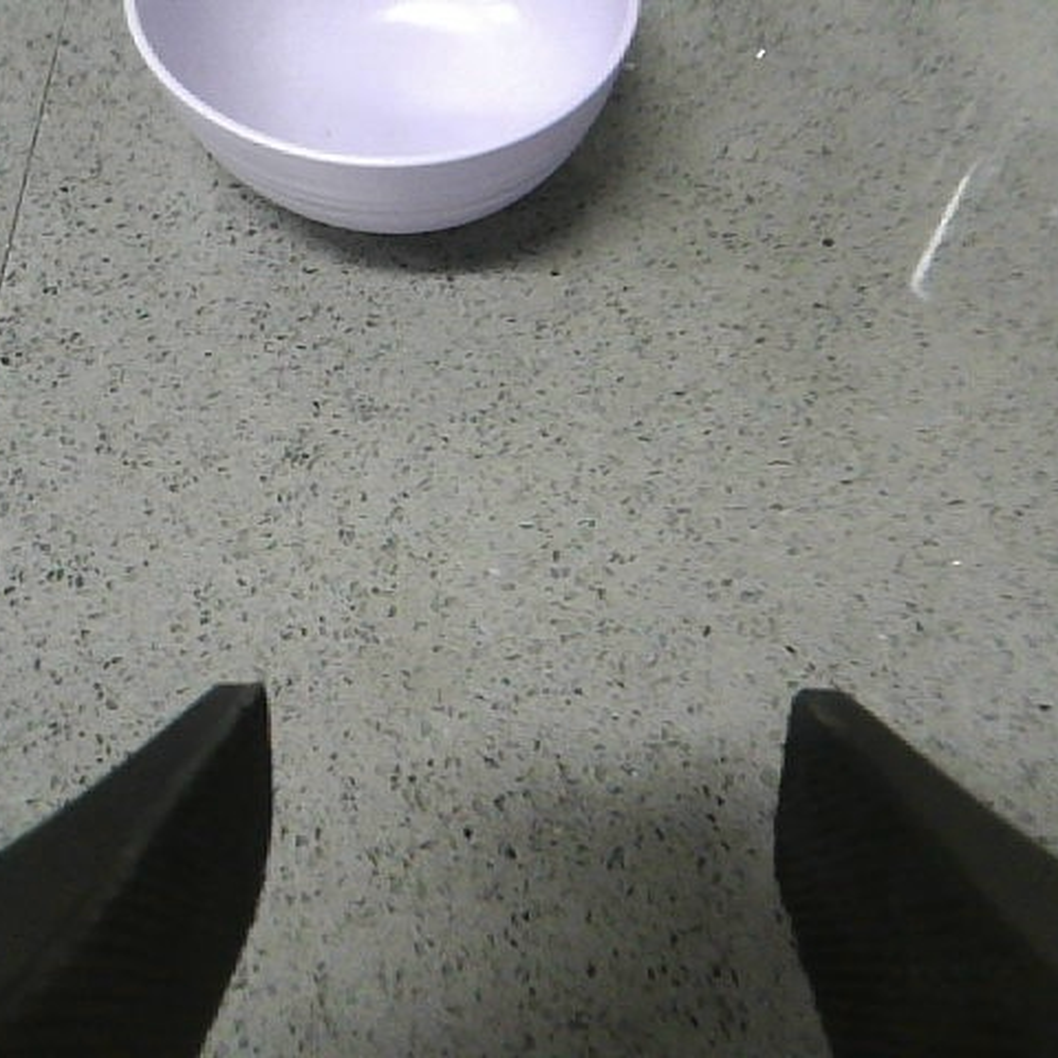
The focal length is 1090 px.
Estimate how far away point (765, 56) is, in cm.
36.8
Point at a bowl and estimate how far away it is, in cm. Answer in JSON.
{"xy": [375, 115], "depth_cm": 33.3}
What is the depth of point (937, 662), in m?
0.269
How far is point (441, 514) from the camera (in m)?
0.281
